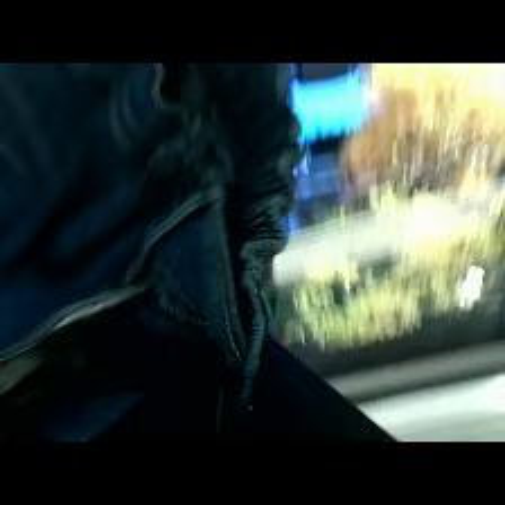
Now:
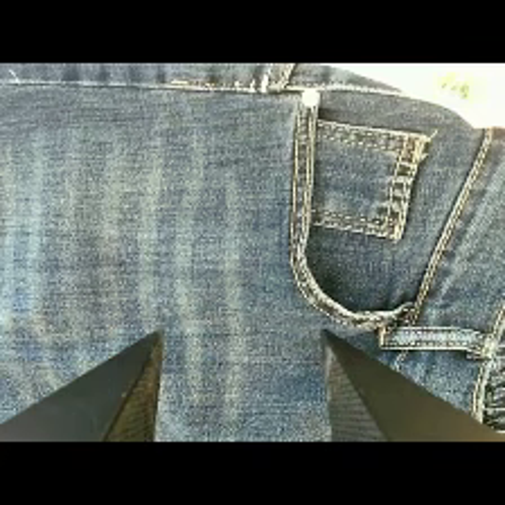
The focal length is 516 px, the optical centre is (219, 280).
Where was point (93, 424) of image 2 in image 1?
on the gripper
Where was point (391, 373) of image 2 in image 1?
on the gripper
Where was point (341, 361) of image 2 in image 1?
on the gripper
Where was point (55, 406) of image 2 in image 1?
on the gripper
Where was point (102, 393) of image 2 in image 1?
on the gripper
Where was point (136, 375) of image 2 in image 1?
on the gripper
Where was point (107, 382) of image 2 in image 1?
on the gripper
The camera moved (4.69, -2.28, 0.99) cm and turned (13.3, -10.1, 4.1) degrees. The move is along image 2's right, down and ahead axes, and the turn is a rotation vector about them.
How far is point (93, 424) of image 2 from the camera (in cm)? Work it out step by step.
Match in image 1: it moves with the camera, so can't triangulate
Depth ≈ 10.9 cm
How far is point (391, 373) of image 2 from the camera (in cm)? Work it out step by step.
Match in image 1: it moves with the camera, so can't triangulate
Depth ≈ 12.7 cm
